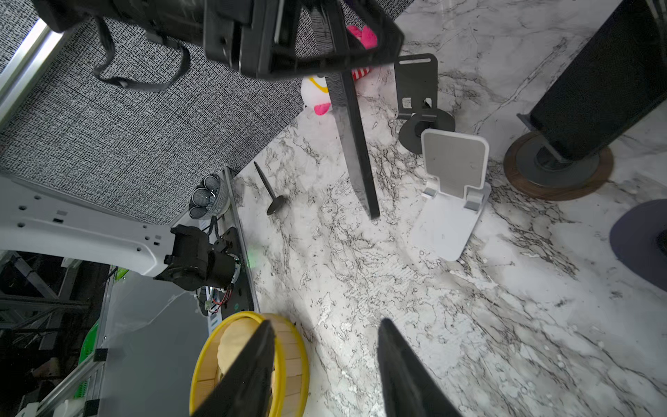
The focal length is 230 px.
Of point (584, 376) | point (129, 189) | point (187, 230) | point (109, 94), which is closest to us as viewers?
point (584, 376)

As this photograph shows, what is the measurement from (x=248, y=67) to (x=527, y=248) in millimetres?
324

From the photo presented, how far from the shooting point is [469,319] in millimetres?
263

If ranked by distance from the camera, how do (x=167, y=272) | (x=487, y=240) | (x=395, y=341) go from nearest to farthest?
(x=395, y=341) < (x=487, y=240) < (x=167, y=272)

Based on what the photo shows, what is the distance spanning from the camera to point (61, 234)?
274mm

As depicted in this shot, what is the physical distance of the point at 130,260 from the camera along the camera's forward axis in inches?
13.13

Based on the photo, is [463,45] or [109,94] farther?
[109,94]

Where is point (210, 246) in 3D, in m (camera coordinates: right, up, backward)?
(-0.207, -0.080, -0.427)

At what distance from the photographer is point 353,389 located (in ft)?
0.964

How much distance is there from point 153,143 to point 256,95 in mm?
274

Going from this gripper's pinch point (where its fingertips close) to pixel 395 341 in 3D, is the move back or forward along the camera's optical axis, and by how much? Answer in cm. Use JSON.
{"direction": "back", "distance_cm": 1.7}

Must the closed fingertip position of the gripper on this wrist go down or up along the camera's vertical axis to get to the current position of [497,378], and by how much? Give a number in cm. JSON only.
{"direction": "down", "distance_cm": 11.7}

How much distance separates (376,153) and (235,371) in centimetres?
39.7

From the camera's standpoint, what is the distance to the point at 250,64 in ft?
0.373

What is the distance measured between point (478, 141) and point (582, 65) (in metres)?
0.105

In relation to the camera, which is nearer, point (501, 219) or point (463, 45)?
point (501, 219)

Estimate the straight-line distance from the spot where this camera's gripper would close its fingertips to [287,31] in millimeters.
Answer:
132

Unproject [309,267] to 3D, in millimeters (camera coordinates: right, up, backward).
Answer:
(-24, -107, -400)

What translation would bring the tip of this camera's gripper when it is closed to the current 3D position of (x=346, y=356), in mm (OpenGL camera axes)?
(32, -146, -219)

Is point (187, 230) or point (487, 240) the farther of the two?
point (187, 230)

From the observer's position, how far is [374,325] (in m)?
0.311

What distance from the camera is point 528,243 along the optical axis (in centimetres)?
26.3

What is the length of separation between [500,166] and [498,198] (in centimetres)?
4.4

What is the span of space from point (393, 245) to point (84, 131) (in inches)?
26.40

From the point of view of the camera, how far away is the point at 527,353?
23.0 cm

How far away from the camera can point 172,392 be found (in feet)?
1.460

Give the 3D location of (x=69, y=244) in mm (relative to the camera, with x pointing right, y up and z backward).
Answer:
(-310, -51, -284)
